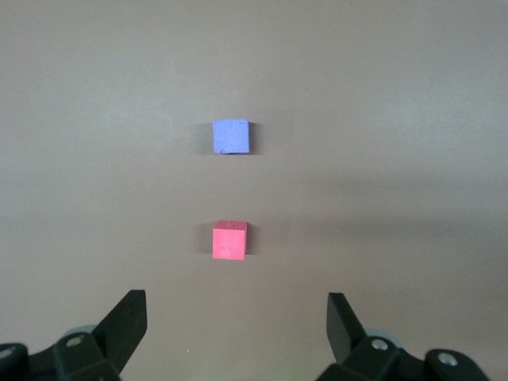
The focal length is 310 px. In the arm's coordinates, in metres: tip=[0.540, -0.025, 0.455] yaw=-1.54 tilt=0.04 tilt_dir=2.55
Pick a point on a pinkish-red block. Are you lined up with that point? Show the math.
Pinkish-red block: pixel (230, 233)
Where the gripper would land: (257, 196)
Error right in the picture ≈ -0.049 m
Error up in the picture ≈ -0.062 m
Picture right, in the arm's axes = (cos(yaw), sin(yaw)) = (cos(-1.54), sin(-1.54)) = (0.031, -1.000)
Picture up, in the arm's axes = (-sin(yaw), cos(yaw)) = (1.000, 0.031)
Move = error right · picture right + error up · picture up = -0.049 · (0.031, -1.000) + (-0.062) · (1.000, 0.031) = (-0.064, 0.047) m
Target = tip + move = (0.540, -0.025) + (-0.064, 0.047) = (0.476, 0.022) m
Length of the move = √((-0.064)² + 0.047²) = 0.079 m
Lined up (within 0.02 m)? 0.079 ≥ 0.02, so no
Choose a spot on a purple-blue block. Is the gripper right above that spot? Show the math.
Purple-blue block: pixel (230, 131)
Where the gripper would land: (257, 196)
Error right in the picture ≈ -0.043 m
Error up in the picture ≈ 0.126 m
Picture right, in the arm's axes = (cos(yaw), sin(yaw)) = (cos(-1.54), sin(-1.54)) = (0.031, -1.000)
Picture up, in the arm's axes = (-sin(yaw), cos(yaw)) = (1.000, 0.031)
Move = error right · picture right + error up · picture up = -0.043 · (0.031, -1.000) + 0.126 · (1.000, 0.031) = (0.125, 0.047) m
Target = tip + move = (0.540, -0.025) + (0.125, 0.047) = (0.665, 0.022) m
Length of the move = √(0.125² + 0.047²) = 0.134 m
Lined up (within 0.02 m)? 0.134 ≥ 0.02, so no
